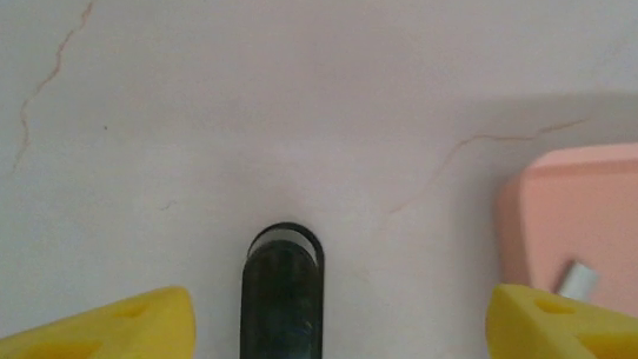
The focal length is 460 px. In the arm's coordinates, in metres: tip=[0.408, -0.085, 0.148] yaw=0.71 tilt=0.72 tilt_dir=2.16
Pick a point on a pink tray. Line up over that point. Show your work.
Pink tray: pixel (620, 208)
Going straight down, the gripper lands at: (319, 288)
Gap right in the picture ≈ 0.161 m
Gap up in the picture ≈ 0.033 m
Picture right, in the arm's axes = (cos(yaw), sin(yaw)) = (cos(0.71), sin(0.71)) = (0.758, 0.652)
Picture up, in the arm's axes = (-sin(yaw), cos(yaw)) = (-0.652, 0.758)
Move = gap right · picture right + gap up · picture up = 0.161 · (0.758, 0.652) + 0.033 · (-0.652, 0.758) = (0.101, 0.130) m
New position = tip + move = (0.408, -0.085) + (0.101, 0.130) = (0.509, 0.045) m
Length of the move = √(0.101² + 0.130²) = 0.165 m
Already lined up (within 0.02 m)? 0.165 ≥ 0.02, so no
